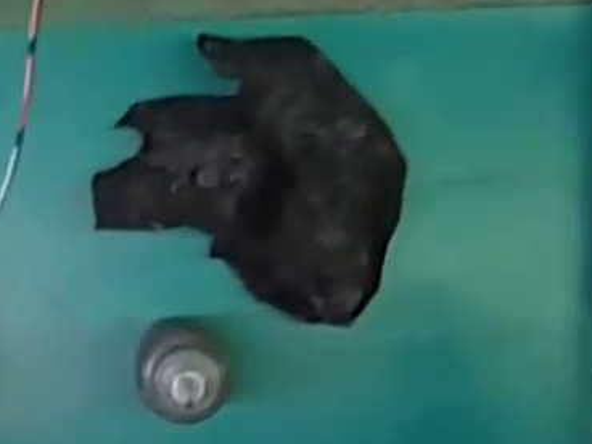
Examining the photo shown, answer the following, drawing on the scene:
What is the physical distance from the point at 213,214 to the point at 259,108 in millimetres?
61

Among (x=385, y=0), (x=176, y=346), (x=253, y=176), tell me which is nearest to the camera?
(x=176, y=346)

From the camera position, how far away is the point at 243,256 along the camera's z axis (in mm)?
546

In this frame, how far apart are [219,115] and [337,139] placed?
0.214 feet

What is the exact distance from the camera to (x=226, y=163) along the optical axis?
1.705ft

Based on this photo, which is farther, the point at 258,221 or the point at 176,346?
the point at 258,221

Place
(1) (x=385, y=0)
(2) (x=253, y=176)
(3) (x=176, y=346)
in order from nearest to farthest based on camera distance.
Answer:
(3) (x=176, y=346) < (2) (x=253, y=176) < (1) (x=385, y=0)

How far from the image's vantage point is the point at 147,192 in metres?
0.52

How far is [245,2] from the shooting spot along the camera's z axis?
0.55 metres

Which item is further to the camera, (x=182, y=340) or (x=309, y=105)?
(x=309, y=105)

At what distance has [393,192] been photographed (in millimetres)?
557

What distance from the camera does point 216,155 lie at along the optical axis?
20.64 inches

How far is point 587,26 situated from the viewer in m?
0.61

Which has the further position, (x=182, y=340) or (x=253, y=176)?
(x=253, y=176)

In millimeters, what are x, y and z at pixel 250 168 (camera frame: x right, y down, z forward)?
(-24, -28, 522)

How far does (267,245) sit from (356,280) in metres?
0.05

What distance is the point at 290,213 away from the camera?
1.707ft

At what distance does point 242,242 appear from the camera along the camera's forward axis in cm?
54.1

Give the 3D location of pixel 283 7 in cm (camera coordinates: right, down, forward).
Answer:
(-0.7, -12.2, 56.4)

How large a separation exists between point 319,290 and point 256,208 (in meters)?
0.06

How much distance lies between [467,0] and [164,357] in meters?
0.28

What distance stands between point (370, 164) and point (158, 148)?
0.379 feet

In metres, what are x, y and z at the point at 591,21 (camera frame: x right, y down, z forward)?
(0.177, -0.120, 0.605)
